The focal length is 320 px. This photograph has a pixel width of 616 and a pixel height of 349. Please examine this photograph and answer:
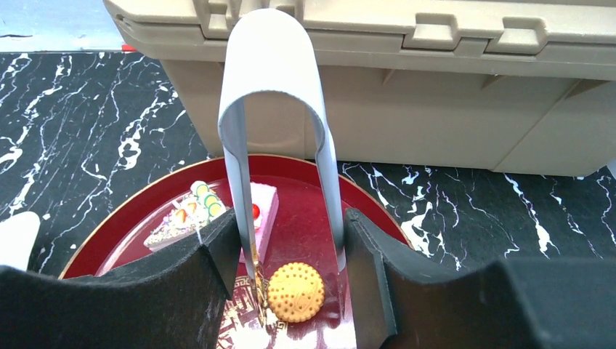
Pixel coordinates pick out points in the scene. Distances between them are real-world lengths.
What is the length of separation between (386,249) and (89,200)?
1.098 ft

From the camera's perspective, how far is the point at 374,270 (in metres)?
0.08

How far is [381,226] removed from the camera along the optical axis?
291 mm

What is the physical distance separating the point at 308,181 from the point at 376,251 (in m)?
0.24

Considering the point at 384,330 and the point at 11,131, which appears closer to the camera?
the point at 384,330

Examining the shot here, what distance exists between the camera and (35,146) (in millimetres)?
353

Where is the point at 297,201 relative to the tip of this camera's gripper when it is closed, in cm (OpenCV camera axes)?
(-0.3, 0.6, 16.6)

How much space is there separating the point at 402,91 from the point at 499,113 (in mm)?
87

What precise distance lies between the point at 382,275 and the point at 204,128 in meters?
0.26

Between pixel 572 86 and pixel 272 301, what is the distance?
0.903ft

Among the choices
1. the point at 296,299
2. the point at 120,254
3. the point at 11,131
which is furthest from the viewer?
the point at 11,131

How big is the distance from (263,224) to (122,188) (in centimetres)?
16.9

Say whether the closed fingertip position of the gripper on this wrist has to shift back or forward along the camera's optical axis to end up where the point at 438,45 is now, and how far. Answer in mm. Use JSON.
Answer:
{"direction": "forward", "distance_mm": 33}

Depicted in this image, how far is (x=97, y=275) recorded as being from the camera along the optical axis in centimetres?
27.1

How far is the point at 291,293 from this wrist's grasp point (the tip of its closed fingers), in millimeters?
131

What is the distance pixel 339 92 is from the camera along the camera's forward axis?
24.5cm

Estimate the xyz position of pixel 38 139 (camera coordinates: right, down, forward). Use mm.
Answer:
(-311, -44, 358)

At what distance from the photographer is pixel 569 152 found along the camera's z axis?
0.961 ft

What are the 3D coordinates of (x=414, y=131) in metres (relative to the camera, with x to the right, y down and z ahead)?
(0.095, -0.041, 0.283)

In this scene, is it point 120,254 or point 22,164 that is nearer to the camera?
point 120,254

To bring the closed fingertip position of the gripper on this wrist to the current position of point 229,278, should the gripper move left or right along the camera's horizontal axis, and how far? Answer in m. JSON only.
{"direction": "left", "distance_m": 0.022}

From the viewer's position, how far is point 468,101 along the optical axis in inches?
9.69

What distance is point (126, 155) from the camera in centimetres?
34.8

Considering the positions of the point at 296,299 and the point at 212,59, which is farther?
the point at 296,299

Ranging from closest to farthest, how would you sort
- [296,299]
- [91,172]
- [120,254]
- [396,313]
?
[396,313]
[296,299]
[120,254]
[91,172]

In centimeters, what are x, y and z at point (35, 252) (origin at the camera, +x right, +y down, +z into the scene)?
(-25.3, 6.9, 28.8)

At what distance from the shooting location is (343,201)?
31.4 cm
